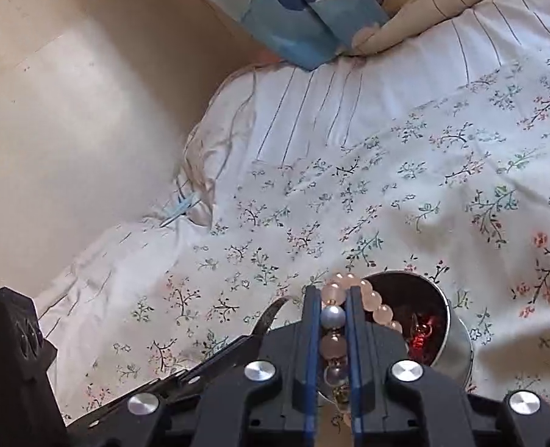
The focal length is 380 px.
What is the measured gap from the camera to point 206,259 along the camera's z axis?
0.568m

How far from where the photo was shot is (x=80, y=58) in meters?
0.877

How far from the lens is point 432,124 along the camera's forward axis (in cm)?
42.2

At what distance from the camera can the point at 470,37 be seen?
1.648 ft

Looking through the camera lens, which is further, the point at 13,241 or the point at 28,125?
the point at 28,125

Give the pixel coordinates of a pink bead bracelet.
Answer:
(371, 296)

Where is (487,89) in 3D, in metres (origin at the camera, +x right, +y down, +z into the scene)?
(0.255, -0.165, 0.384)

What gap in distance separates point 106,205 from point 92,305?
0.397 metres

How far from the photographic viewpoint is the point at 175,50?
42.44 inches

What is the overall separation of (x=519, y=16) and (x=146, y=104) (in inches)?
36.61

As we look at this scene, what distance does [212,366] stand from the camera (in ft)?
0.619

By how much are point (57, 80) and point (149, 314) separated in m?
0.723

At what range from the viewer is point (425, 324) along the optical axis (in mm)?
200

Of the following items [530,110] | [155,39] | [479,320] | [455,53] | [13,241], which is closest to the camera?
[479,320]

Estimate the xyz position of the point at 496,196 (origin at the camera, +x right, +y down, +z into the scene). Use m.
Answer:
(0.158, -0.019, 0.236)

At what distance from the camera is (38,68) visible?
0.797 m

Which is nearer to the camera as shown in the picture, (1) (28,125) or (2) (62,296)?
(2) (62,296)

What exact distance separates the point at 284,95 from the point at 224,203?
0.301 metres
